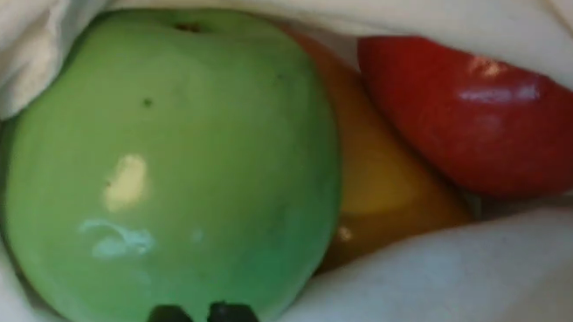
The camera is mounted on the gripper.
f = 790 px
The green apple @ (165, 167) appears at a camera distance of 0.15m.
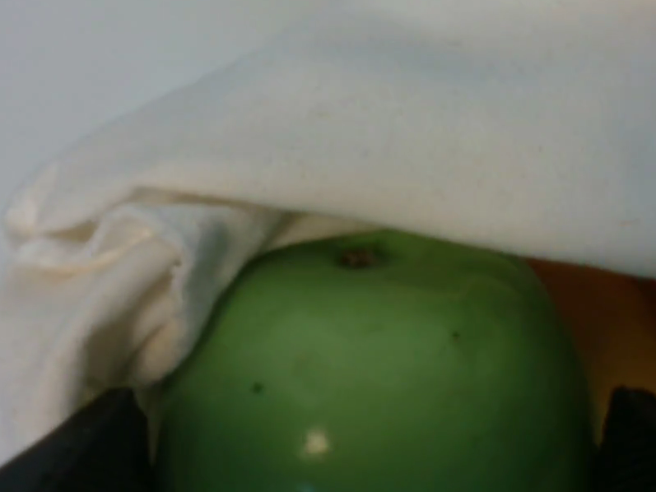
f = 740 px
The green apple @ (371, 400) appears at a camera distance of 0.10m.
